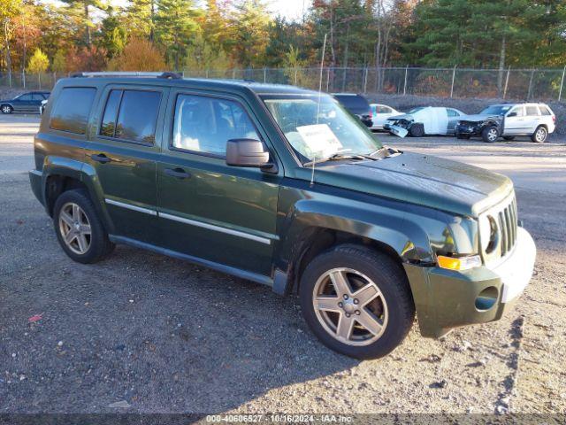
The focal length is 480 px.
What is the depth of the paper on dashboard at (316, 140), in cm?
396.9
